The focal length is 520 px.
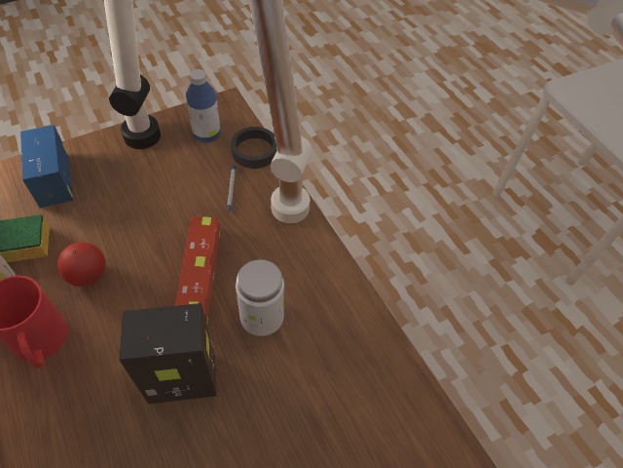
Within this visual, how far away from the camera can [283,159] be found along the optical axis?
0.83 m

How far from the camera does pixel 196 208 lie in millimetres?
973

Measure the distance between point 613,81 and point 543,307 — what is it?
0.67 m

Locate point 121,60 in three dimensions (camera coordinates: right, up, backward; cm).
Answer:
(-33.1, 30.0, -89.1)

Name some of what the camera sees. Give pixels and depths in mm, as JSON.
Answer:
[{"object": "jar", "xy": [260, 297], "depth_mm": 730}, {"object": "box", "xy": [46, 166], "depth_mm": 909}]

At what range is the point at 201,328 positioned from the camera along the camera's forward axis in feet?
2.13

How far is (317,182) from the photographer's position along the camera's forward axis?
6.013 feet

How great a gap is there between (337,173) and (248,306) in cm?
117.4

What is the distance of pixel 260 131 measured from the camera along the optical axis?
1.07 metres

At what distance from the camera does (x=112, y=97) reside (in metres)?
0.95

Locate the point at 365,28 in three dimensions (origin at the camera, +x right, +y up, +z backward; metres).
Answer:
(0.244, 0.932, -2.380)

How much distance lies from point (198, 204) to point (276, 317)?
30.6 centimetres

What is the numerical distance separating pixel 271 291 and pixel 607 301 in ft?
4.27

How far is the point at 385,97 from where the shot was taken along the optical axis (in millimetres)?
2113

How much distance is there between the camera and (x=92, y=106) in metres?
2.00
